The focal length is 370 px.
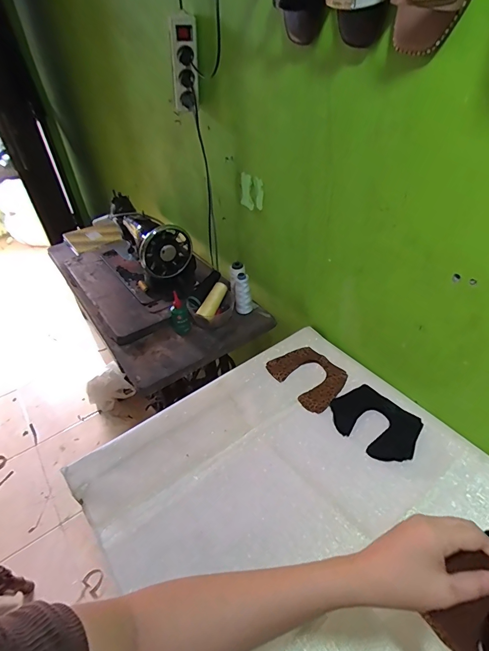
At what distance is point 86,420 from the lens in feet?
5.32

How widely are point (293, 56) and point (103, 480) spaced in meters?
0.81

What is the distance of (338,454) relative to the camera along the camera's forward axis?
0.66 meters

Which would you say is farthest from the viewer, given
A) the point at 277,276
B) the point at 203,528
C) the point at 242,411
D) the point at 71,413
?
the point at 71,413

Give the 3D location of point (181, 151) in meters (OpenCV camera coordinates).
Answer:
(-0.186, -0.516, 1.092)

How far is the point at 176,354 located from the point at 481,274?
63.2 cm

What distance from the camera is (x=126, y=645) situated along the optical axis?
0.27 meters

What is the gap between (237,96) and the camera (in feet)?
2.56

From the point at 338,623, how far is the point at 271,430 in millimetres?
305

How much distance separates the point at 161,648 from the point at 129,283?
93.5cm

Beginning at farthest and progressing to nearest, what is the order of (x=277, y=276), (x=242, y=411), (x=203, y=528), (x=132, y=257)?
1. (x=132, y=257)
2. (x=277, y=276)
3. (x=242, y=411)
4. (x=203, y=528)

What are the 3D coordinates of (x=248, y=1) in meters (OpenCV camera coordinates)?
(0.007, -0.551, 0.624)

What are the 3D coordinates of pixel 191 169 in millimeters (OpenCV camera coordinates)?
(-167, -487, 1148)

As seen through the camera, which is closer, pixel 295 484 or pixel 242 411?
pixel 295 484

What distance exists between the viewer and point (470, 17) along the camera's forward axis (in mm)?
410

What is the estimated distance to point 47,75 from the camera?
5.738ft

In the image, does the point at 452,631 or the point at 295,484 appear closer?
the point at 452,631

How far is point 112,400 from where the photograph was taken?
5.327 feet

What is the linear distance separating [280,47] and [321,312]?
524mm

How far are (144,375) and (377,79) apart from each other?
2.344 feet

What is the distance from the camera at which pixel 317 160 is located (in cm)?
68.8

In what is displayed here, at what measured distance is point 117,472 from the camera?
663 mm

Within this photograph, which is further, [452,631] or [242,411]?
[242,411]
